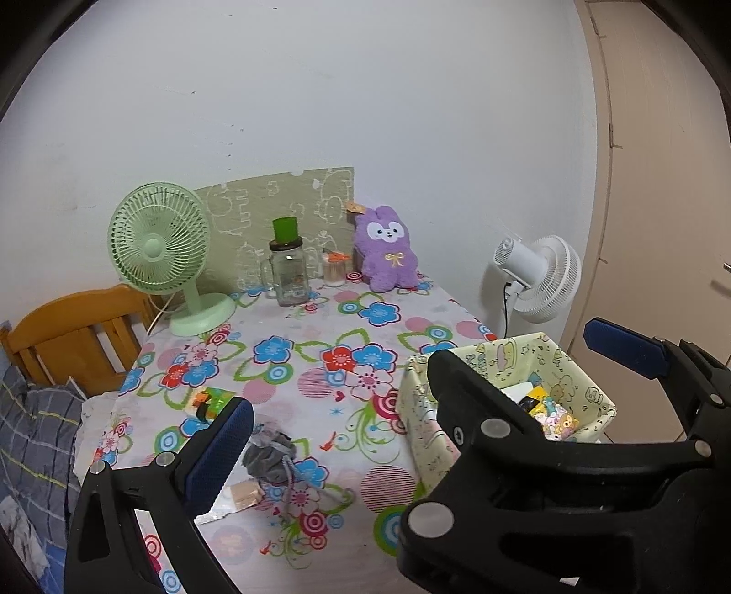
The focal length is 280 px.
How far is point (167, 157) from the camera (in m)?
0.46
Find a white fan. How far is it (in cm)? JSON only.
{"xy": [544, 269], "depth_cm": 71.2}
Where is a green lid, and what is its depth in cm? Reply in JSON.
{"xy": [285, 227], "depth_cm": 53.2}
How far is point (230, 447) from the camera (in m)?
0.09
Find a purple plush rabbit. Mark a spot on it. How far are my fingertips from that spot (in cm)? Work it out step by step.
Where the fingertips would meet: at (367, 393), depth ≈ 13.1 cm
Purple plush rabbit: at (382, 242), depth ≈ 62.9 cm
Ahead = object depth - fingertip depth = 62.9 - 13.1 = 49.8 cm
Right of the fingertips ≈ 3.2 cm
Down from the fingertips ≈ -21.2 cm
Total distance = √(ahead² + right² + down²) = √(49.8² + 3.2² + (-21.2)²) = 54.2 cm
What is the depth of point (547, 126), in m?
0.68
